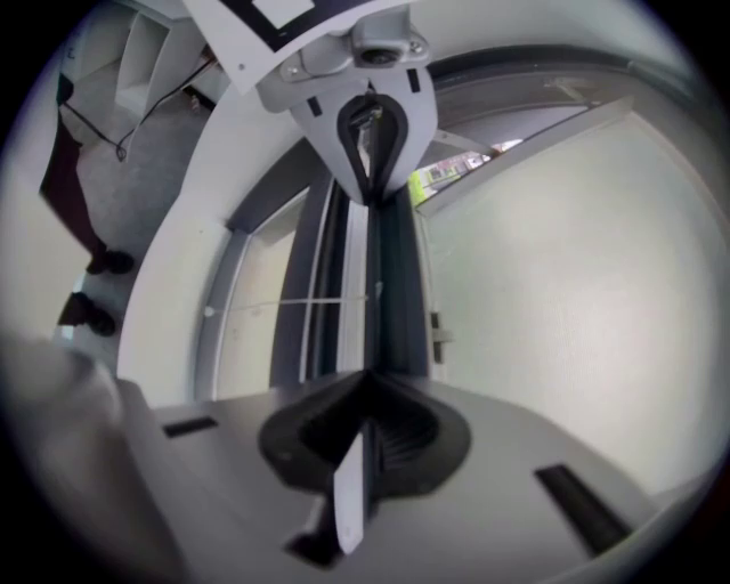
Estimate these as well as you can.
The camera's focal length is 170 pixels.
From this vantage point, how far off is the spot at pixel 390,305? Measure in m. Approx. 0.132 m.
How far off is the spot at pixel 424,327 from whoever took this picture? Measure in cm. Approx. 11.9 cm.
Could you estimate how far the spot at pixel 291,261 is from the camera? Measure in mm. Approx. 217 mm.
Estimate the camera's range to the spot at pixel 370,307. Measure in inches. Approx. 5.2 in.
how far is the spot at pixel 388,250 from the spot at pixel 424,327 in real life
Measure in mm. Approx. 71 mm.
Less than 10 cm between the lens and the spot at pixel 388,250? No.
